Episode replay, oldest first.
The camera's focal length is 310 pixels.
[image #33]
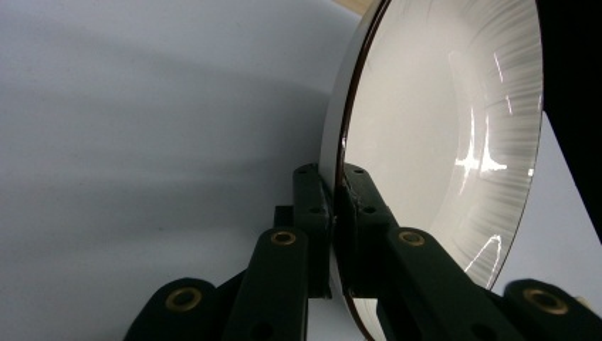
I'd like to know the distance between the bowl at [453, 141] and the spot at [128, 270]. ~20.3cm
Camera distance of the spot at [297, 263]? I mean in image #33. ~6.3cm
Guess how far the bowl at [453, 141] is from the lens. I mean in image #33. ~21.0cm
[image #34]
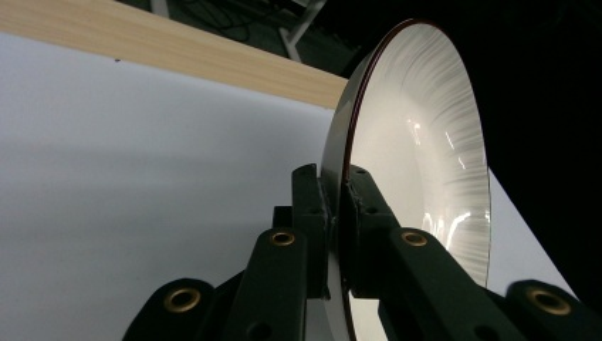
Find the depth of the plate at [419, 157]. ~20.9cm
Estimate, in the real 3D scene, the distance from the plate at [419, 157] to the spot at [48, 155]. ~21.5cm
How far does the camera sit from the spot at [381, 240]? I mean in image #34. ~7.7cm
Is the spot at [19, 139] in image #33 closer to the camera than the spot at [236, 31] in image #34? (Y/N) Y
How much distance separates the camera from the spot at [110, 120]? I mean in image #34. ~18.3cm
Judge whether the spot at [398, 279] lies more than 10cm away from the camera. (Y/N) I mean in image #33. N
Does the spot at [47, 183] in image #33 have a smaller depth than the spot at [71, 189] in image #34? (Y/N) Y
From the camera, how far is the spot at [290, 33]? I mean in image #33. ~17.1cm
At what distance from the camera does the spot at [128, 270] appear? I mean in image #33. ~9.3cm
